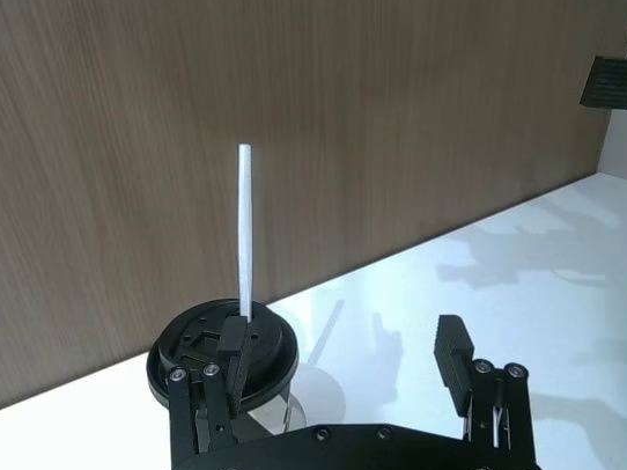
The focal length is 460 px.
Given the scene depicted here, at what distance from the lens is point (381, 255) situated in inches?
21.49

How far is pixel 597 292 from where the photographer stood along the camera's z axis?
0.473m

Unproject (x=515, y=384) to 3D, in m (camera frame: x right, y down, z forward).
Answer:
(0.065, 0.048, 0.143)

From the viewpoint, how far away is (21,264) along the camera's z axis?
1.094 ft

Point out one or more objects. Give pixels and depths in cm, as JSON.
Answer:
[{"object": "cup", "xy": [264, 350], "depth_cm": 26.0}]

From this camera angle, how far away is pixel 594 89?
0.555 ft

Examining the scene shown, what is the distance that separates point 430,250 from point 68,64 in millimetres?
421

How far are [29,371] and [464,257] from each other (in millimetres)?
452

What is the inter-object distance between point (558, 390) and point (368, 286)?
0.206 meters

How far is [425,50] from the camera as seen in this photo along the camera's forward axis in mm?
457

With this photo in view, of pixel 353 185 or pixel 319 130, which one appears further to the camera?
pixel 353 185

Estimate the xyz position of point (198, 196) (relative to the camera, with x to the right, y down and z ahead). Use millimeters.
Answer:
(-97, -33, 388)

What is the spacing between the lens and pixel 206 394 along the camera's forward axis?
0.139 m

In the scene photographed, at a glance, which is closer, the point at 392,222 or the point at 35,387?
the point at 35,387

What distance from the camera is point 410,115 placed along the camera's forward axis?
481mm

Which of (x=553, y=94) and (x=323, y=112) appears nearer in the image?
(x=323, y=112)

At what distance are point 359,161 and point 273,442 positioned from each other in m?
0.380

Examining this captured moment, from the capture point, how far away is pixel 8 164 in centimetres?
30.5
